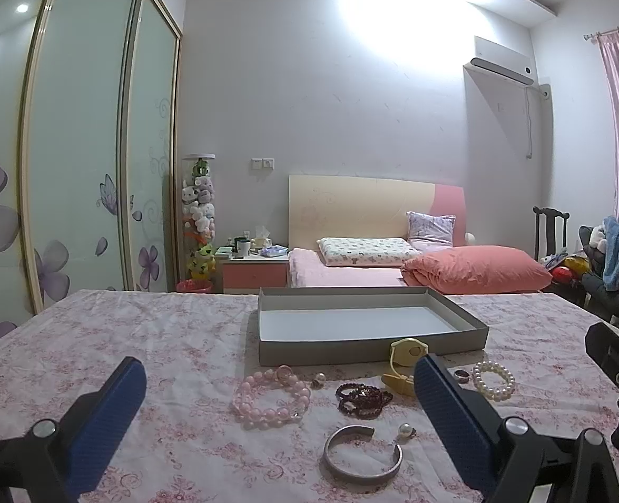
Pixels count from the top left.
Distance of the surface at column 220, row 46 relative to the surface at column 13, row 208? 215 cm.
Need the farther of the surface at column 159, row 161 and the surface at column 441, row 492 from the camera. The surface at column 159, row 161.
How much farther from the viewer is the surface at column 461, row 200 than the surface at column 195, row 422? 225 cm.
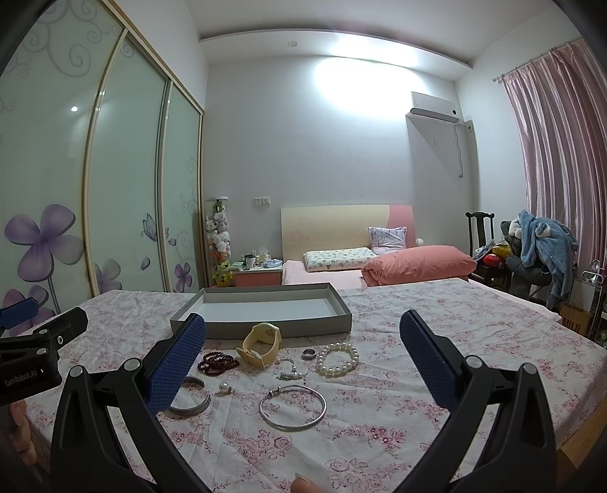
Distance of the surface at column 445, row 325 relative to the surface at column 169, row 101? 221 cm.
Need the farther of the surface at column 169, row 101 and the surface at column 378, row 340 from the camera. The surface at column 169, row 101.
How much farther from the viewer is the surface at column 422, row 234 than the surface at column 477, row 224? 42 cm.
